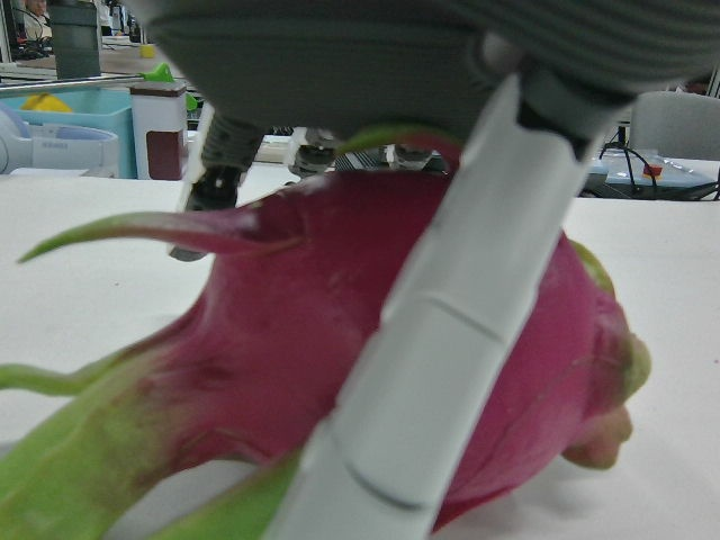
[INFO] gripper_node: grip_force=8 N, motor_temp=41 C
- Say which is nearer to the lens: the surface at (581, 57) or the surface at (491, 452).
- It looks like the surface at (581, 57) is nearer.
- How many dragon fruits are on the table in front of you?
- There is one dragon fruit.
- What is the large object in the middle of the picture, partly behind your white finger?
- A dragon fruit
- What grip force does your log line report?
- The log line reports a grip force of 8 N.
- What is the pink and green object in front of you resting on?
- A white tabletop
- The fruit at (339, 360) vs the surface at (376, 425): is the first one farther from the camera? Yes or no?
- Yes
